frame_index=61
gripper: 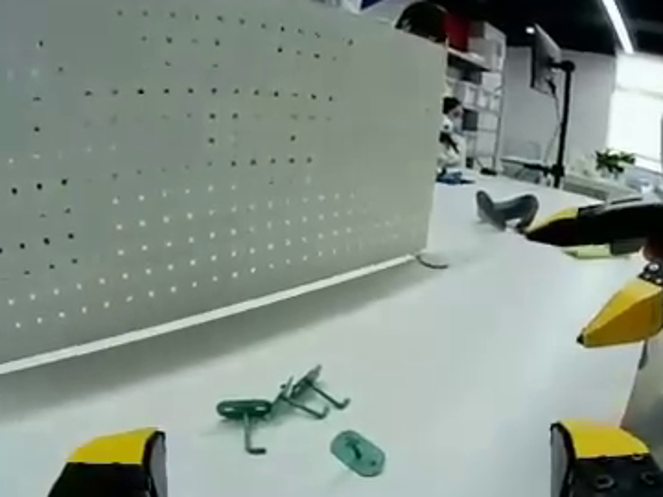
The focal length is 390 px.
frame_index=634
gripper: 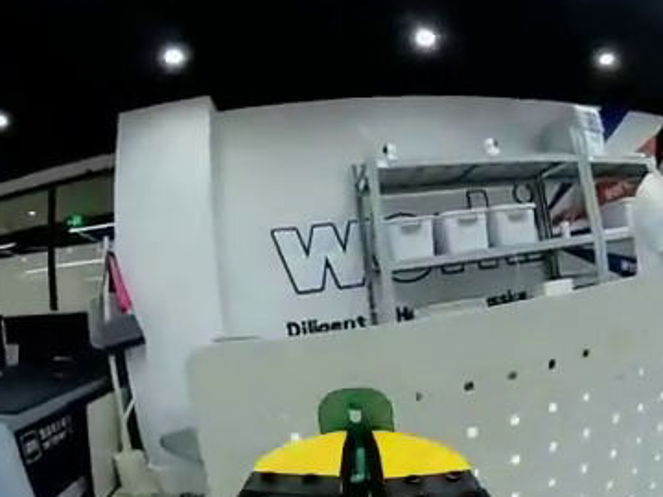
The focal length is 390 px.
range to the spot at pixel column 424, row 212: 107 inches
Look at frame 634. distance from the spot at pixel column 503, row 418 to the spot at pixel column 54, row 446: 85 inches
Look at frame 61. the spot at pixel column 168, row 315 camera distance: 16 inches
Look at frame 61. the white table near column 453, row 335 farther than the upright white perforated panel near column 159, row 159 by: 3 inches
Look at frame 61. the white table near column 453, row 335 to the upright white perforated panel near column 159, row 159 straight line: 15 inches
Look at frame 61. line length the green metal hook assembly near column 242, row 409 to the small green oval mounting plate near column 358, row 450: 4 inches
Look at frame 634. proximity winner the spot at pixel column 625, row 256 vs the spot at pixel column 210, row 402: The spot at pixel column 210, row 402
